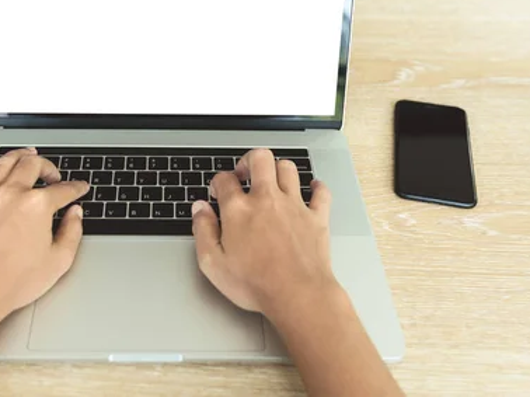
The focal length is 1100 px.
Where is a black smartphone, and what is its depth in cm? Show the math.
Location: (433, 155)
Edge pixels: (417, 103), (449, 205)
Apparent span = √((449 - 417)² + (205 - 103)²) = 107 px
Real span ≈ 9.4 cm
Depth = focal length × real span / apparent span = 1100 × 9.4 / 107 = 96.6 cm
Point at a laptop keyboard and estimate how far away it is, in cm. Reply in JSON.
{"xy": [150, 185], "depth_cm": 92.0}
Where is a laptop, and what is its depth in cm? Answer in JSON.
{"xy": [154, 83], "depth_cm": 97.6}
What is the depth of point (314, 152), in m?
0.960
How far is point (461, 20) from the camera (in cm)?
115.8
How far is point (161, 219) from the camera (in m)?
0.891
